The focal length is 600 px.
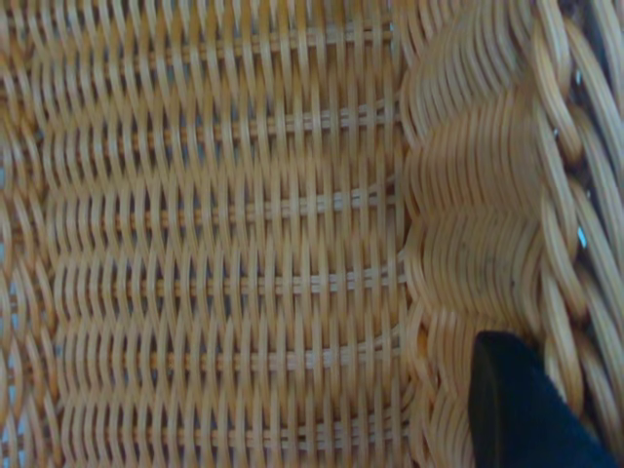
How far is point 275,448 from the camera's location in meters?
0.21

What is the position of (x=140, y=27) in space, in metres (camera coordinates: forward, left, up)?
(0.212, 0.062, 0.075)

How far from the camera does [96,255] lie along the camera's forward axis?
22.1 cm

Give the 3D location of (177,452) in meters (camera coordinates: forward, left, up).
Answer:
(0.213, 0.050, -0.075)

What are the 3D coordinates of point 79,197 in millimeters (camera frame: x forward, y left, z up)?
(222, 88, 16)

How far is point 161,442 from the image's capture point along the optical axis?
215 mm

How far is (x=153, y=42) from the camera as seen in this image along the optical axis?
0.21m

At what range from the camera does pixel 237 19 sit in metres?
0.20

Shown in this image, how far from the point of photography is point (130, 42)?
0.21 meters

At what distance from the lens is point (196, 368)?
211 millimetres

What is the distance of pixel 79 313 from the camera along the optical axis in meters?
0.22

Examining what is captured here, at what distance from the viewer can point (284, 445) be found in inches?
8.15
